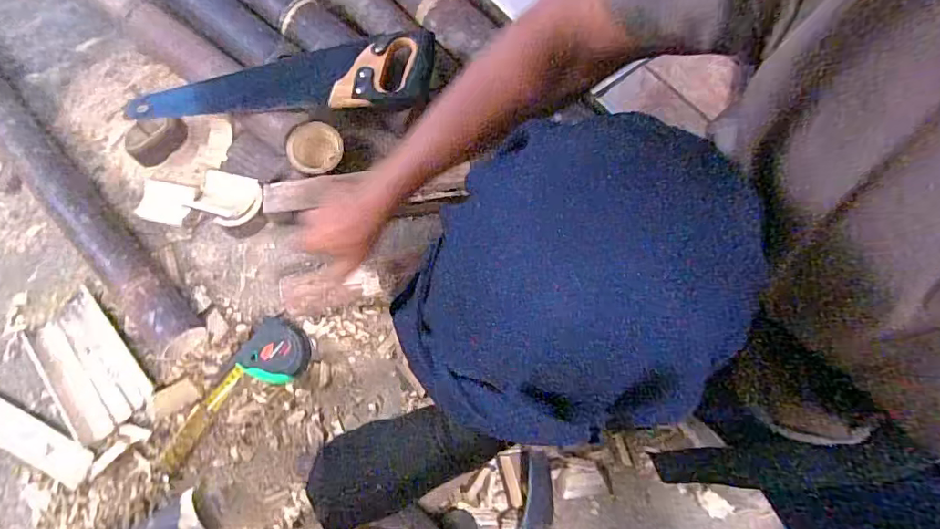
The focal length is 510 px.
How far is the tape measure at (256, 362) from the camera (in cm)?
65.5
